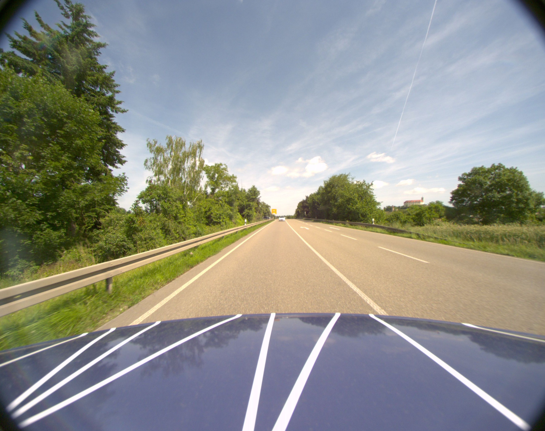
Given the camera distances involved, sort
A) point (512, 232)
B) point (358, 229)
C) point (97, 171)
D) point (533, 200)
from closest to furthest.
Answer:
point (512, 232), point (97, 171), point (358, 229), point (533, 200)

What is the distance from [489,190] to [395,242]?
2921 centimetres

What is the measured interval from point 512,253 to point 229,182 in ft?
111

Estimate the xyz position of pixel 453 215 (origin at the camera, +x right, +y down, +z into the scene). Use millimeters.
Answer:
(28357, -277, 30137)

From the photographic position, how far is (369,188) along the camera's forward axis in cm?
3449

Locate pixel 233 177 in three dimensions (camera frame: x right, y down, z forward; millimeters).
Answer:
(-6930, -7009, 33247)

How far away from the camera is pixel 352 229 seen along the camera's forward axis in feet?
72.2

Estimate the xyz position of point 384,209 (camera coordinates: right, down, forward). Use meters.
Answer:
(19.07, -1.42, 32.86)

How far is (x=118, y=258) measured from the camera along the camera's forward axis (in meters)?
9.89

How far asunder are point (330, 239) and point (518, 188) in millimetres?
32645

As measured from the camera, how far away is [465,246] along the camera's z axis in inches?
361

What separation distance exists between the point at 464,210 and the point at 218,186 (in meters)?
38.6

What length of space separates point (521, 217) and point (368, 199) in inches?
857

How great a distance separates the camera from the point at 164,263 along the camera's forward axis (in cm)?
535

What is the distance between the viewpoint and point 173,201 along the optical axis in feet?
42.0

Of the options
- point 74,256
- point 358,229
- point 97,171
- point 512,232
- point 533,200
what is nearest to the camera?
point 512,232

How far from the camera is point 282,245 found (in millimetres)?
10636

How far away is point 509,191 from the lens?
2623cm

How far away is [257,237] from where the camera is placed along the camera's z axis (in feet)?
51.1

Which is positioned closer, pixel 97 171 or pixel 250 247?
pixel 250 247

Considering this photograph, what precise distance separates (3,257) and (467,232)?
24.4 metres

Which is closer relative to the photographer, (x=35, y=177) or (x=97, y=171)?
(x=35, y=177)

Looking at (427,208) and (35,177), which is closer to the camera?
(35,177)
